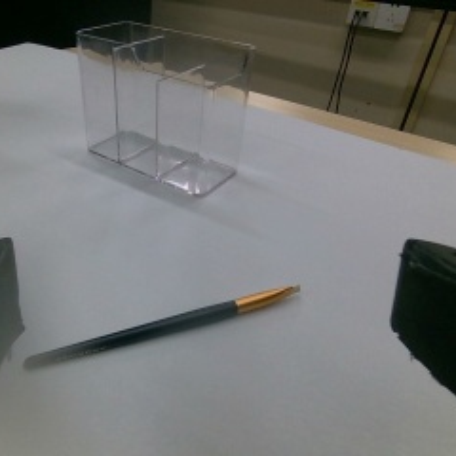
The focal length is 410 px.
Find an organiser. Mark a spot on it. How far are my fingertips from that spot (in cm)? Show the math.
Where the fingertips would meet: at (200, 251), depth ≈ 11.2 cm
Organiser: at (164, 76), depth ≈ 27.8 cm
Ahead = object depth - fingertip depth = 27.8 - 11.2 = 16.6 cm
Right of the fingertips ≈ -1.1 cm
Down from the fingertips ≈ -10.8 cm
Total distance = sqrt(ahead^2 + right^2 + down^2) = sqrt(16.6^2 + (-1.1)^2 + (-10.8)^2) = 19.8 cm
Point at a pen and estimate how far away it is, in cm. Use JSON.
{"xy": [206, 316], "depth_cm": 21.4}
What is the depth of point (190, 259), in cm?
25.7
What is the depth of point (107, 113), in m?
0.33
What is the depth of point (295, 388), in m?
0.19
